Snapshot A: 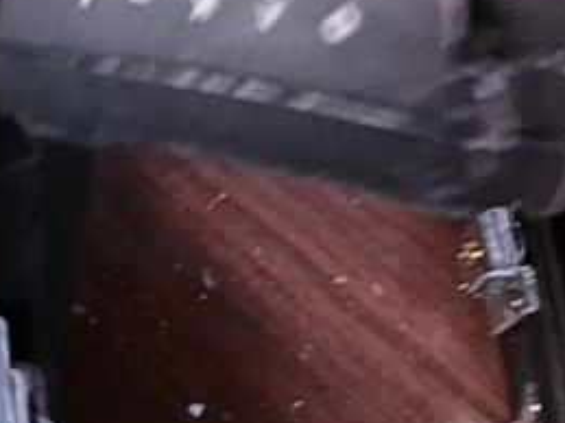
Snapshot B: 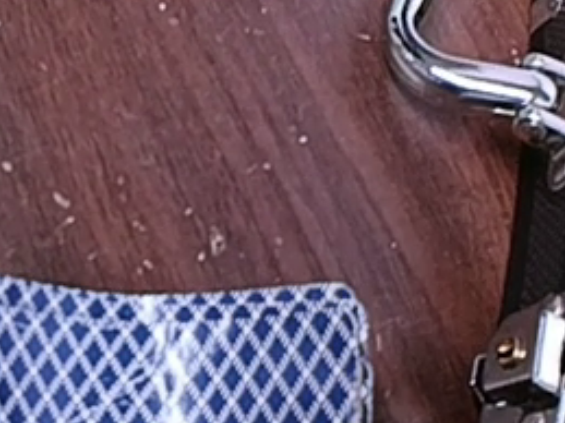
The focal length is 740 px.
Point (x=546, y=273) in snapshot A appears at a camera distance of 5 inches.
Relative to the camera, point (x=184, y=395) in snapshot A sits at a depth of 6 inches.
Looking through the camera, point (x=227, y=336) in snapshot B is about 4 inches away.
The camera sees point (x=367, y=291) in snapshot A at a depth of 6 inches.
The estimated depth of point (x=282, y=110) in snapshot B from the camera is 6 inches.
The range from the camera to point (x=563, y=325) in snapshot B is 5 inches.
